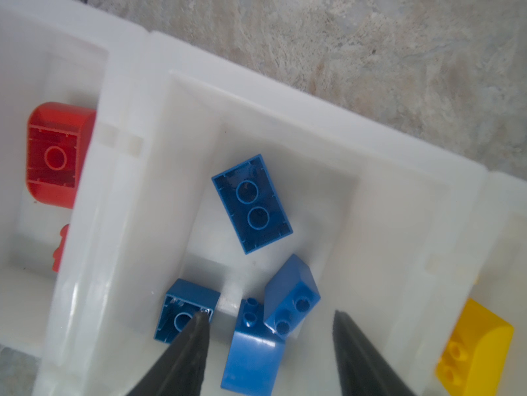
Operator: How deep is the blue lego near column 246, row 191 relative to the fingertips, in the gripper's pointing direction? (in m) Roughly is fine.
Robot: 0.06 m
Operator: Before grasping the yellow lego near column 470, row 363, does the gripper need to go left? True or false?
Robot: false
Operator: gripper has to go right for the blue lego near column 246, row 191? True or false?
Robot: false
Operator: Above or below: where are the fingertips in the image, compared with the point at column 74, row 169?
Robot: below
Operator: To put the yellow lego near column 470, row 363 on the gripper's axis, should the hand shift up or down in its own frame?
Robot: down
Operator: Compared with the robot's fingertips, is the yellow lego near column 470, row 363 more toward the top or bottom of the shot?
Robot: bottom
